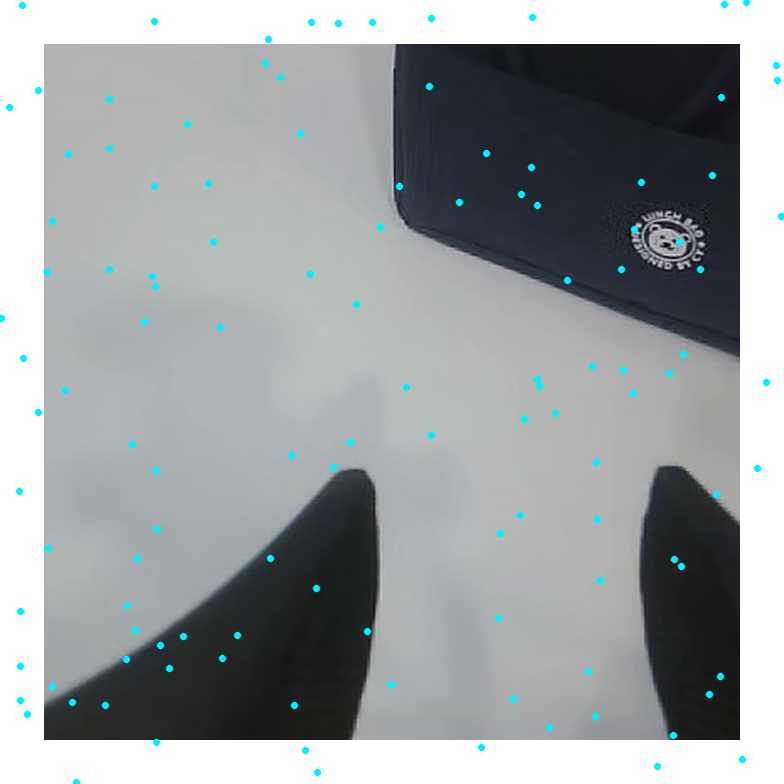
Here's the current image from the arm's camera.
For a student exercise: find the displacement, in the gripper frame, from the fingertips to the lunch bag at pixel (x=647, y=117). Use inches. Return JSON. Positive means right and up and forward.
{"right_in": 2.4, "up_in": 0.9, "forward_in": 9.8}

